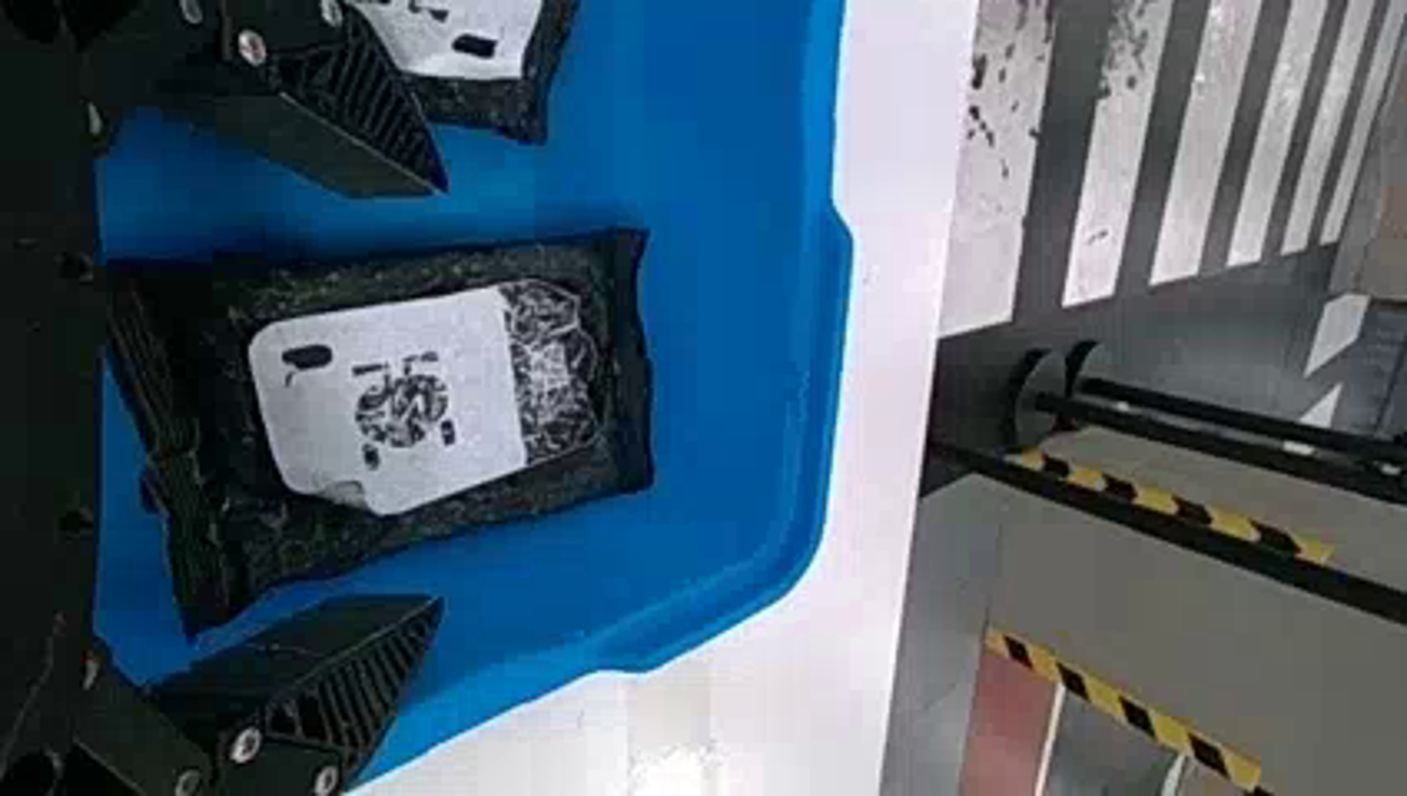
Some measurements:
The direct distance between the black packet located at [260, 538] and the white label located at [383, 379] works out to 4.8 cm.
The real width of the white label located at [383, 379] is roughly 6.3 cm.
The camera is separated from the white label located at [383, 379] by 18.4 cm.
